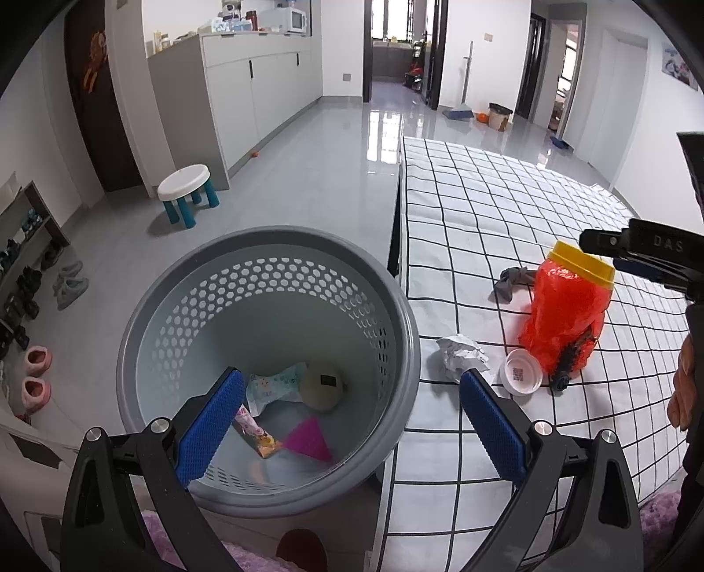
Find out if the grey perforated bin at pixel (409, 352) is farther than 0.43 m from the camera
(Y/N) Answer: N
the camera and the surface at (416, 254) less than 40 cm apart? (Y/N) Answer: Y
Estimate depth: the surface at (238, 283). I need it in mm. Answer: 301 mm
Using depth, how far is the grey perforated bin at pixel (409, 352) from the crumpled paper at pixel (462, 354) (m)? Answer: 0.039 m
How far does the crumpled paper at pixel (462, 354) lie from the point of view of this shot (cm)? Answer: 17.8 cm
